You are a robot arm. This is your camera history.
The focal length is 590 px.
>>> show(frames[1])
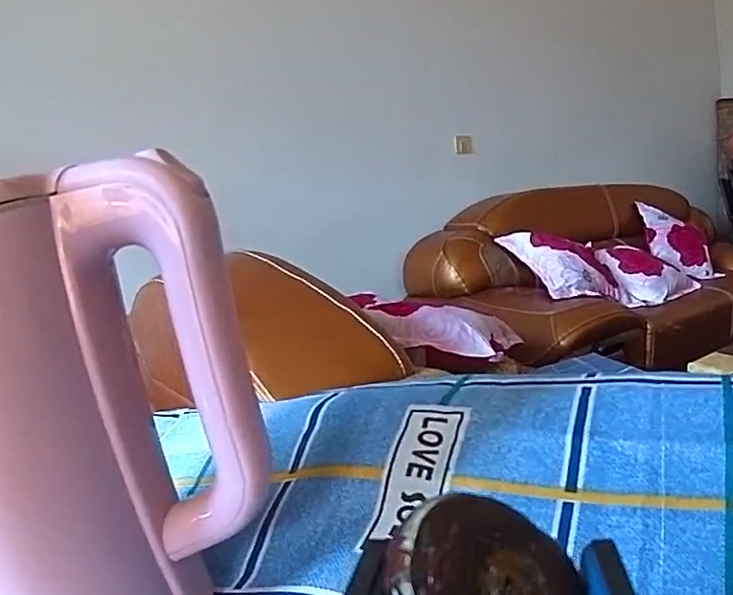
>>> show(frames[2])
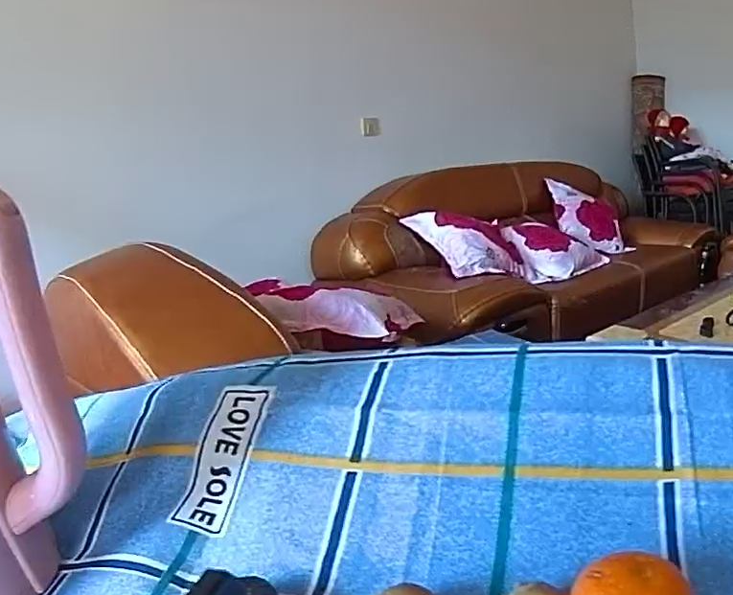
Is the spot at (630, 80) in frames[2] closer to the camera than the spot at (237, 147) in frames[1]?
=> No.
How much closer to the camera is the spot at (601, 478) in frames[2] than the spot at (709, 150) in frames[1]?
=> 3.38 m.
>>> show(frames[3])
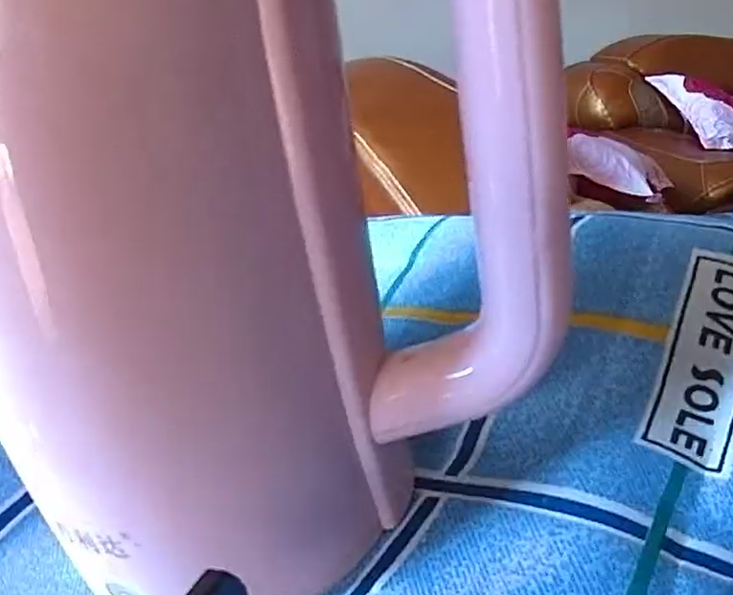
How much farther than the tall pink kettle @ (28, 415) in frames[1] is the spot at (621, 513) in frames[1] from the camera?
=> 0.04 m.
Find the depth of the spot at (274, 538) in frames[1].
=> 0.29 m.
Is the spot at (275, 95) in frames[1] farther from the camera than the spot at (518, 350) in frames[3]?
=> Yes.
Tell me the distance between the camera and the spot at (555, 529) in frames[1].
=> 0.24 m.
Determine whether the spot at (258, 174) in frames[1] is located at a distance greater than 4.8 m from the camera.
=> No.
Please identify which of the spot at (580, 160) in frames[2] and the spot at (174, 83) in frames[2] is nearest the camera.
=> The spot at (174, 83) in frames[2].
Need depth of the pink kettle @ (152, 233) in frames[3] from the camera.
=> 0.12 m.
